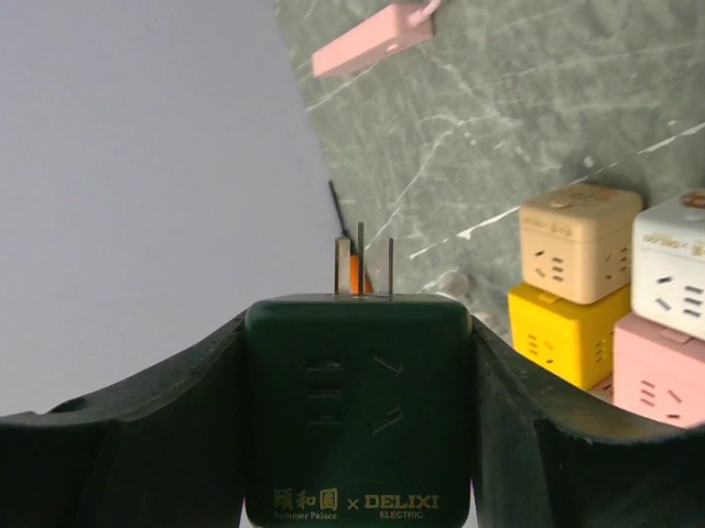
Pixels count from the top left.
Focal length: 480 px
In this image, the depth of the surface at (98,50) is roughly 65.7 cm.
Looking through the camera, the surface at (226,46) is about 72.4 cm away.
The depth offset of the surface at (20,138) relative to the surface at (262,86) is -12.7 cm.
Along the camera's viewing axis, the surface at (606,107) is 28.8 cm out.
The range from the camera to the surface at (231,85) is 71.5 cm.
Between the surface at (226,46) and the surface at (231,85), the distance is 6.2 cm.
